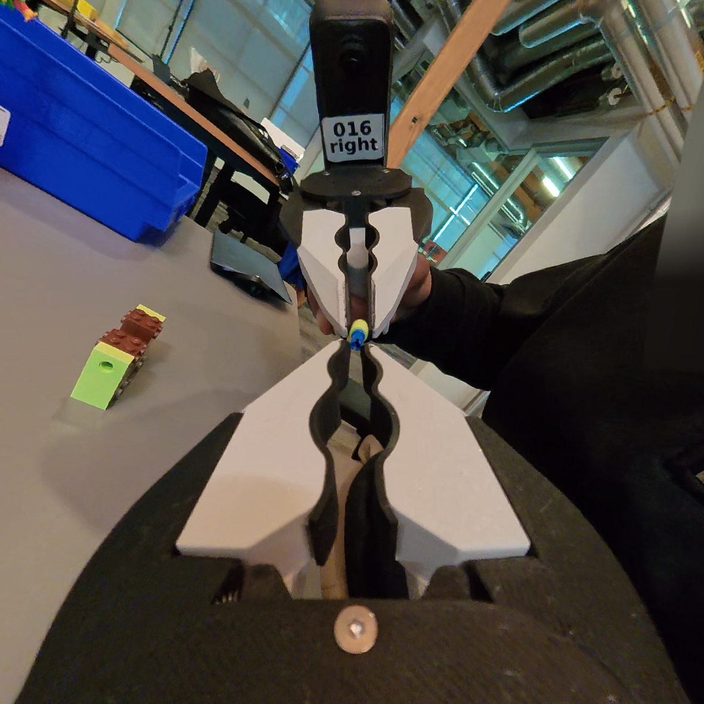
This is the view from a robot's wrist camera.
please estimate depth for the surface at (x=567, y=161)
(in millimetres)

~3601mm

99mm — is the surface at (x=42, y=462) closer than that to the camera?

No

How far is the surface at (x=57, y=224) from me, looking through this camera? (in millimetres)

~316mm

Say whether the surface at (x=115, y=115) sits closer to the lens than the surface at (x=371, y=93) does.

No

